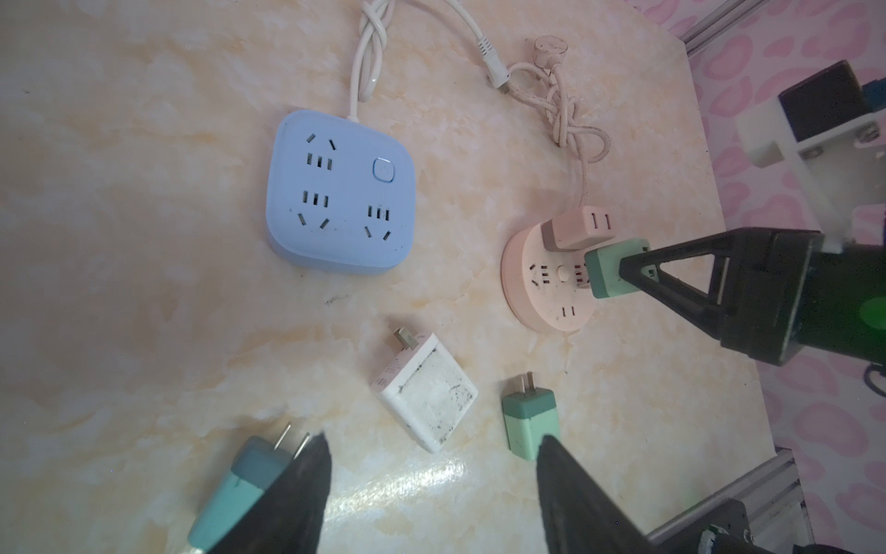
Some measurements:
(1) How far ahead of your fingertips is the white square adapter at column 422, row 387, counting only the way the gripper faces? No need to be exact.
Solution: about 9 cm
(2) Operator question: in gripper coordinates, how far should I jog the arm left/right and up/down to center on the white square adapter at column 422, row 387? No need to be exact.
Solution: left by 1 cm, down by 7 cm
